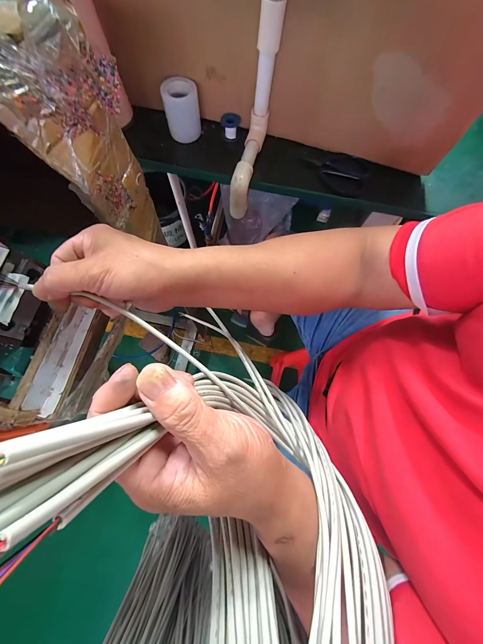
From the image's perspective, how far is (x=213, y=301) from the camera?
0.264 meters

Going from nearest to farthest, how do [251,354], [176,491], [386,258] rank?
[176,491] < [386,258] < [251,354]

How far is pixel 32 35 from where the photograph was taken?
176mm

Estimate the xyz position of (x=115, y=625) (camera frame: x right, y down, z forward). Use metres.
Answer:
(-0.162, 0.388, 0.329)

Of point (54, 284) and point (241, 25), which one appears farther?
point (241, 25)

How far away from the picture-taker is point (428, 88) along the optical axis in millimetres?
303

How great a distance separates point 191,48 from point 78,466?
0.472 metres

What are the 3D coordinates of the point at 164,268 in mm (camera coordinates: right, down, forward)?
(-66, -46, 218)

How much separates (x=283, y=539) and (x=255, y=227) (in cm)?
92.6

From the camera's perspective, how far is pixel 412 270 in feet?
0.809

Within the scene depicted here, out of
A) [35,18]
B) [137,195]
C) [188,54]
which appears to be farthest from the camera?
[188,54]

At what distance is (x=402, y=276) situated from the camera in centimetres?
26.0

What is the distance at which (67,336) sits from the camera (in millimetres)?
283

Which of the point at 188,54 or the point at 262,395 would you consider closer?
the point at 262,395

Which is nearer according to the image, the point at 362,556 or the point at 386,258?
the point at 362,556

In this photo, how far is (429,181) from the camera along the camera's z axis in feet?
1.317

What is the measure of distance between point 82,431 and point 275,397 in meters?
0.275

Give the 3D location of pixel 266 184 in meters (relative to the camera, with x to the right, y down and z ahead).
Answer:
(0.038, -0.213, 0.398)

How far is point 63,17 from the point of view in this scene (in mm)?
177

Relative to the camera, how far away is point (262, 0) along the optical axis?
26.7 centimetres

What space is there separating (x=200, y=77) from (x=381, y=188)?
30.8 centimetres

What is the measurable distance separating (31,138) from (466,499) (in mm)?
434

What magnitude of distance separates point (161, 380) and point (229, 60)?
421 millimetres
